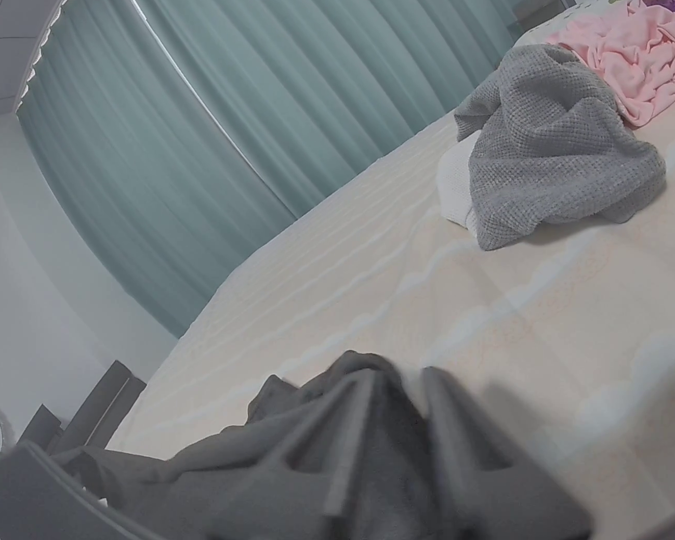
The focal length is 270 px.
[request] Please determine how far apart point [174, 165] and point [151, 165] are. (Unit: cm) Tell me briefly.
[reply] Straight line: 19.6 cm.
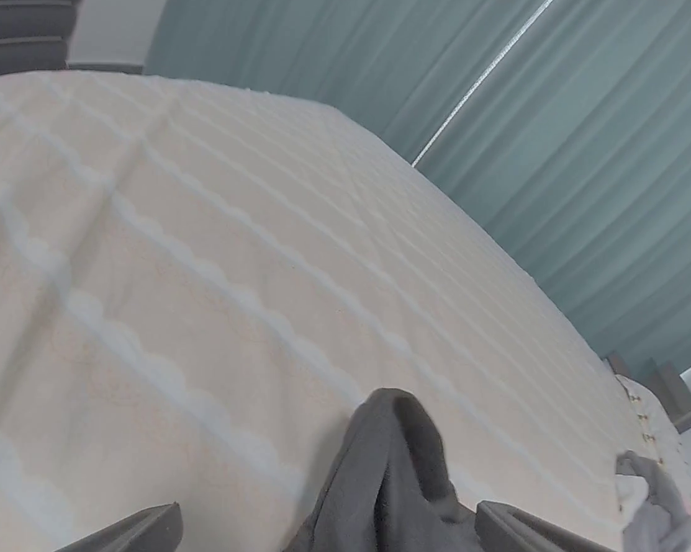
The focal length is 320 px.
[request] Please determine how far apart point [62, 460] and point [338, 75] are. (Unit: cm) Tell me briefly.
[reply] Straight line: 163.3 cm.
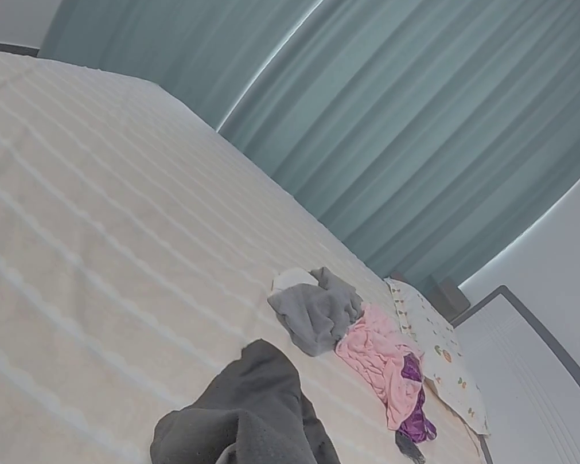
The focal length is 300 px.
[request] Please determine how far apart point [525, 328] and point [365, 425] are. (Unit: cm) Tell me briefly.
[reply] Straight line: 106.7 cm.
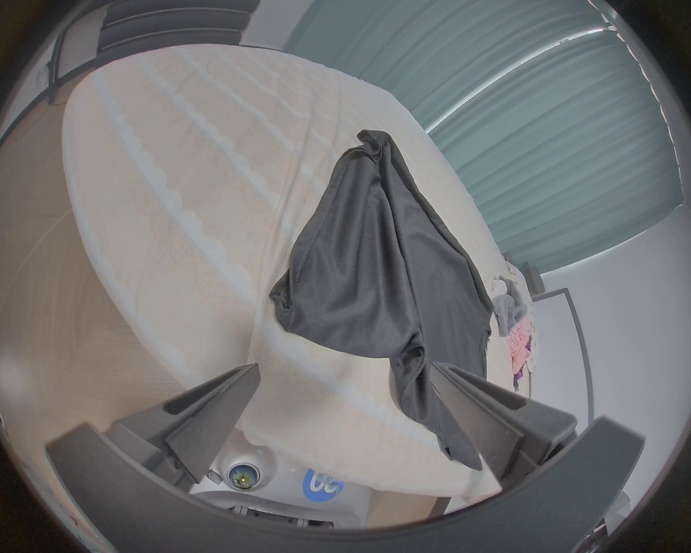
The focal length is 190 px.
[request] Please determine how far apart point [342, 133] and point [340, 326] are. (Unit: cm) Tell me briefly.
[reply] Straight line: 31.7 cm.
